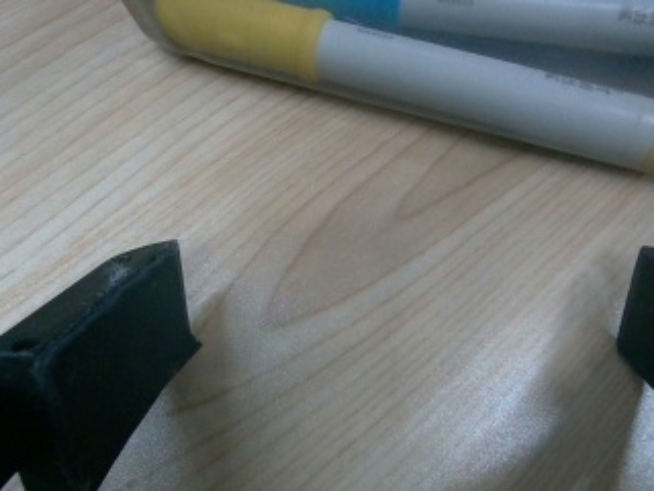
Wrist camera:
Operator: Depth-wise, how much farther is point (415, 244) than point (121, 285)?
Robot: approximately 37 mm
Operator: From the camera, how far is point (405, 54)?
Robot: approximately 107 mm
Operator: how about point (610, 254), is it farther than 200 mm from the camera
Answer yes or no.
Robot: no
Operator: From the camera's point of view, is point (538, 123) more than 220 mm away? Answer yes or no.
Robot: no
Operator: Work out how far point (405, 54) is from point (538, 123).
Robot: approximately 37 mm
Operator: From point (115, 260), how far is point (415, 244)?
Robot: approximately 65 mm
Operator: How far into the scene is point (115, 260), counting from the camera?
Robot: approximately 79 mm
